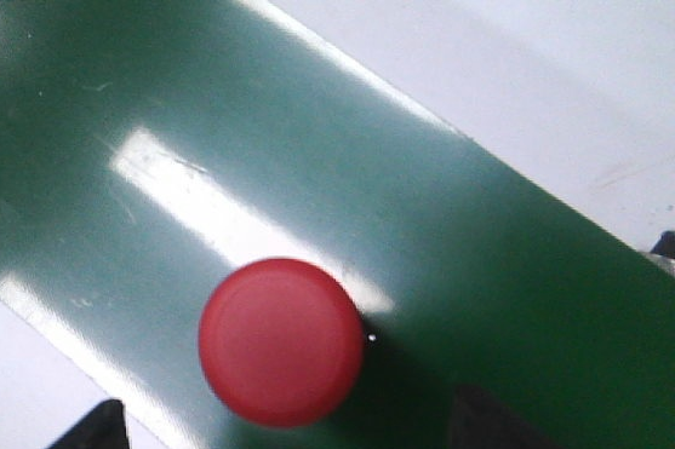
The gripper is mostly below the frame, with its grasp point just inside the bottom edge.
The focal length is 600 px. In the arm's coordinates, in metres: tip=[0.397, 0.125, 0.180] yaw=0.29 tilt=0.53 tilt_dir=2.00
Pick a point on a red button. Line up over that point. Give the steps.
Red button: pixel (280, 329)
Where the gripper would land: (303, 432)
Gap right in the picture ≈ -0.004 m
Gap up in the picture ≈ 0.022 m
Picture right, in the arm's axes = (cos(yaw), sin(yaw)) = (cos(0.29), sin(0.29)) = (0.958, 0.286)
Picture up, in the arm's axes = (-sin(yaw), cos(yaw)) = (-0.286, 0.958)
Move = gap right × picture right + gap up × picture up = -0.004 × (0.958, 0.286) + 0.022 × (-0.286, 0.958) = (-0.010, 0.020) m
Target = tip + move = (0.397, 0.125) + (-0.010, 0.020) = (0.387, 0.145) m
Length of the move = √((-0.010)² + 0.020²) = 0.022 m
Already lined up (within 0.02 m)? 0.022 ≥ 0.02, so no
